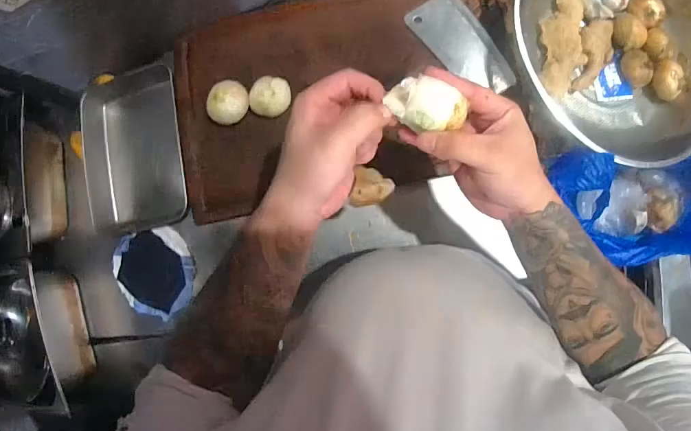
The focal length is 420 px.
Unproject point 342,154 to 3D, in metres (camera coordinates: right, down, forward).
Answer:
(-0.002, -0.044, 0.304)

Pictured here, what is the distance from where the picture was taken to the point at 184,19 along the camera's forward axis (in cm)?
58.9

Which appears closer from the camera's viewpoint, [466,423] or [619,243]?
[466,423]

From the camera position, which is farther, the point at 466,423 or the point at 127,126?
the point at 127,126

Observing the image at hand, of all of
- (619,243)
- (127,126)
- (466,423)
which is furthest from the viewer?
(127,126)

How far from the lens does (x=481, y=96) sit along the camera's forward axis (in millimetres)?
317

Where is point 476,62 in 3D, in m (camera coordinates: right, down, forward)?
(0.177, -0.211, 0.532)

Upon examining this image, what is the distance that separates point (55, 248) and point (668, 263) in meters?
1.13

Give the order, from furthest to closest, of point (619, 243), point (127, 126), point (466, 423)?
point (127, 126) > point (619, 243) > point (466, 423)

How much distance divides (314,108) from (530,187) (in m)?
0.18

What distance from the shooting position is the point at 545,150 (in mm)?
556

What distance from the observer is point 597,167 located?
17.04 inches

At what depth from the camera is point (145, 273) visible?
65.0cm

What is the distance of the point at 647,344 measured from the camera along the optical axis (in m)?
0.30

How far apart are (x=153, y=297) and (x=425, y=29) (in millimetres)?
601

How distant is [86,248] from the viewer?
667 mm

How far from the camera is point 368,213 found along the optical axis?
60.8 cm

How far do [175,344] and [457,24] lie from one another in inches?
21.00

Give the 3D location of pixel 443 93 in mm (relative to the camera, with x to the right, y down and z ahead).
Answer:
(74, -93, 305)

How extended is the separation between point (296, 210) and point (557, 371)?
240 millimetres

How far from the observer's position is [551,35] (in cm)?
49.4

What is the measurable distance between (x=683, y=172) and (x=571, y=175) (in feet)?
0.79
